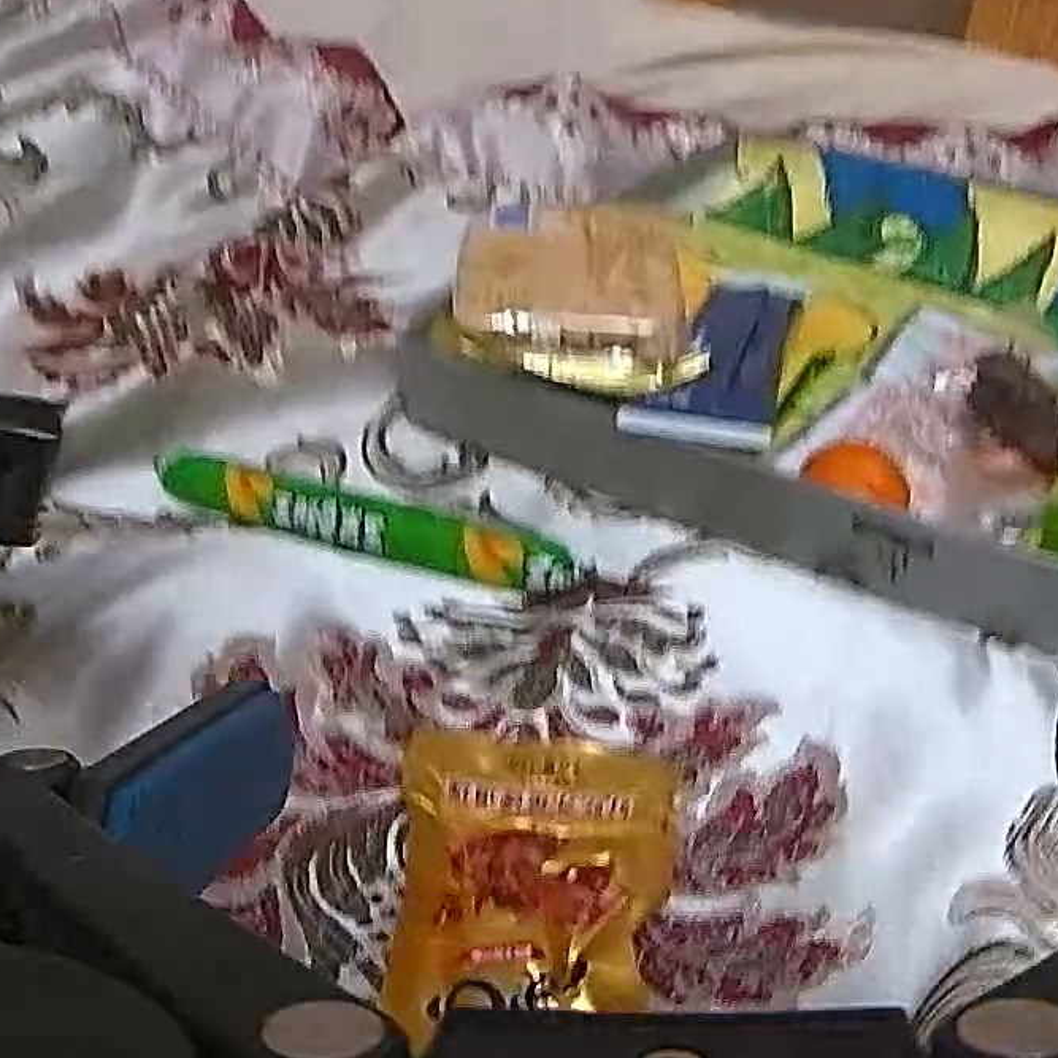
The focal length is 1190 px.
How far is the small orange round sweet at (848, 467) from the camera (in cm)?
34.7
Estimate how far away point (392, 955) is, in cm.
21.4
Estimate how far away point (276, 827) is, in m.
0.235
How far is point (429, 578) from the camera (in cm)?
32.3
